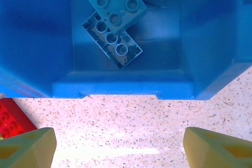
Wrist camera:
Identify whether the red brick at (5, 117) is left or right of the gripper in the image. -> For alignment with the red brick at (5, 117), the direction of travel is left.
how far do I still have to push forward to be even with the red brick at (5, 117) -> Moving straight along its axis, the tool tip reaches the level of the red brick at (5, 117) after 9.7 centimetres.
